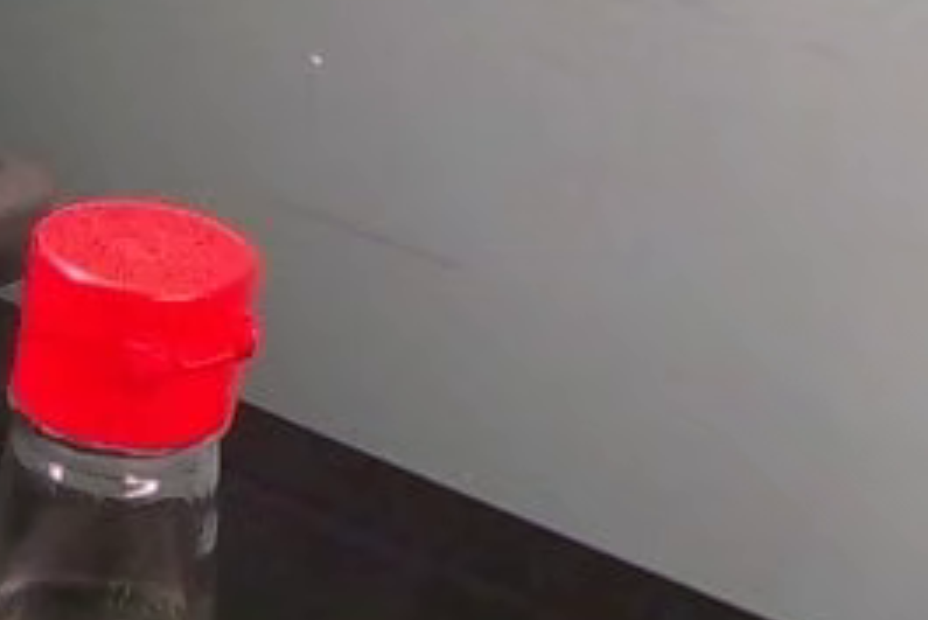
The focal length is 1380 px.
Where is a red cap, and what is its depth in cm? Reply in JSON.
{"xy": [134, 341], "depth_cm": 16.6}
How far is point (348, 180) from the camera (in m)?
0.790
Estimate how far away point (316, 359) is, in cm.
83.1
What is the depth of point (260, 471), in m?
0.457
